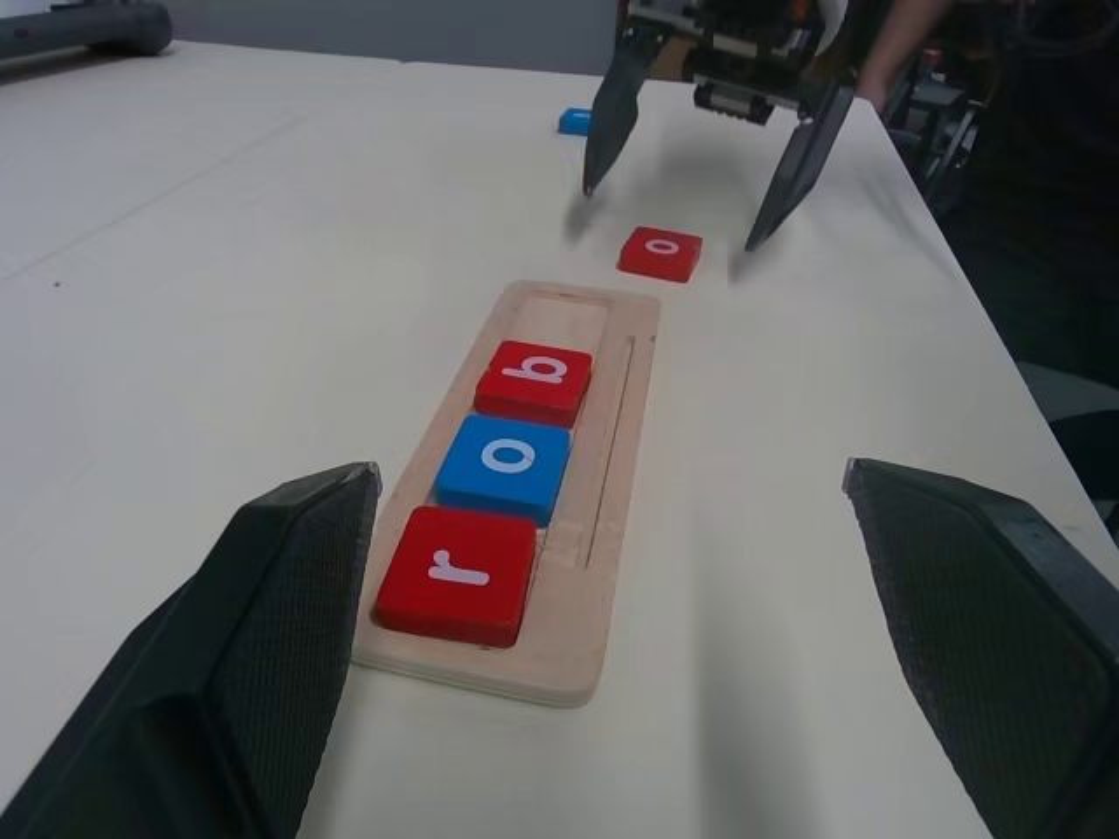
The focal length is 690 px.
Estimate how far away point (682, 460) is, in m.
0.20
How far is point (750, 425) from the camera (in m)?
0.22
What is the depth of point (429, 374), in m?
0.23
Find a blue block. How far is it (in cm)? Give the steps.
Location: (502, 464)
Edge pixels: (446, 454), (561, 480)
Apparent span = sqrt((561 - 446)**2 + (480 - 454)**2) = 118 px
Actual span ~ 3.1 cm
Distance = focal length * actual span / apparent span = 690 * 3.1 / 118 = 18.1 cm
